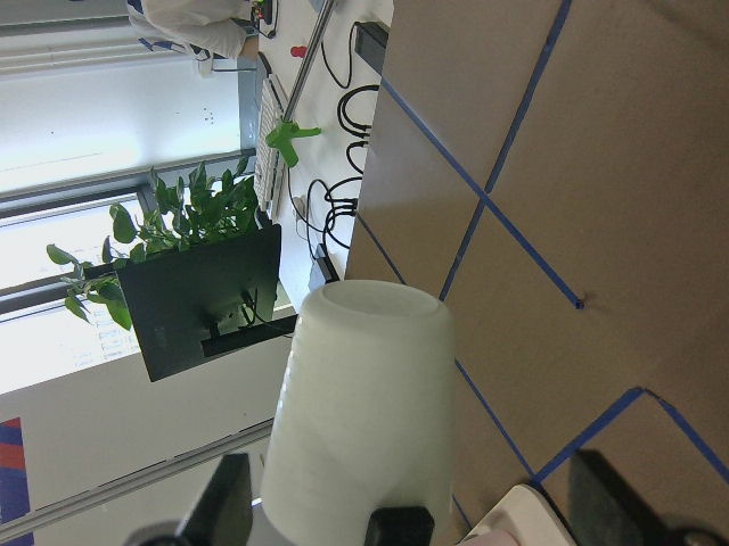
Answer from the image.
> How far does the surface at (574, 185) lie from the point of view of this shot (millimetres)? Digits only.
458
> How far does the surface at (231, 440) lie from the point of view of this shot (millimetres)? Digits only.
1340
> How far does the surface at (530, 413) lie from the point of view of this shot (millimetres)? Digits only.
602
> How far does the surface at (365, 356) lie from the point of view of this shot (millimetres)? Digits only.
173
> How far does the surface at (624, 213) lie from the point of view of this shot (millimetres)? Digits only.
420
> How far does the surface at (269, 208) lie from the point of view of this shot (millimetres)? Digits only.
1549
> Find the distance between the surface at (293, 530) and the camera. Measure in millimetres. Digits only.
182
